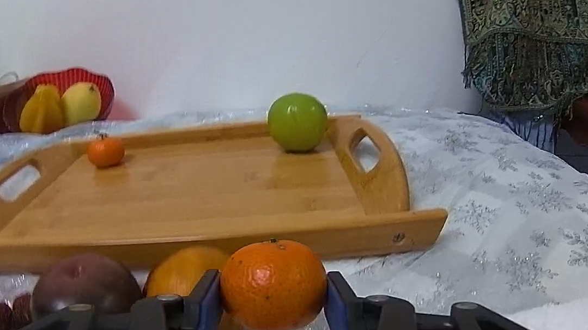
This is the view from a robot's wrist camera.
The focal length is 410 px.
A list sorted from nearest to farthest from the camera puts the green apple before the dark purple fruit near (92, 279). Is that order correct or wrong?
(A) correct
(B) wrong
(B) wrong
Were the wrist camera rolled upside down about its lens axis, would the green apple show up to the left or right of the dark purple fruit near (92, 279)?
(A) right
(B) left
(B) left
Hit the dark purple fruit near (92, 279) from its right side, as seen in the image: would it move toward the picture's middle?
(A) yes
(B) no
(B) no
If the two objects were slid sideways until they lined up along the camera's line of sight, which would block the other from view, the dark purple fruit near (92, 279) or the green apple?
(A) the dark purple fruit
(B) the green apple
(A) the dark purple fruit
